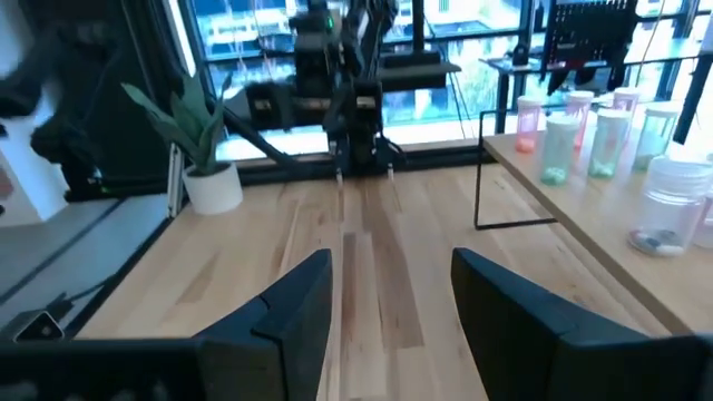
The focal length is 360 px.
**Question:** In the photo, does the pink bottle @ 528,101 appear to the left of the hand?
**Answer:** no

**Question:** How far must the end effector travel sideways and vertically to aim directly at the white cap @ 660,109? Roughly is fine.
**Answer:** 258 millimeters to the right, 19 millimeters up

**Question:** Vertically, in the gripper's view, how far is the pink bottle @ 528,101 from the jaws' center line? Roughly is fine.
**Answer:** 19 millimeters up

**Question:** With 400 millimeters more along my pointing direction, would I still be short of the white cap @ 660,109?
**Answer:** no

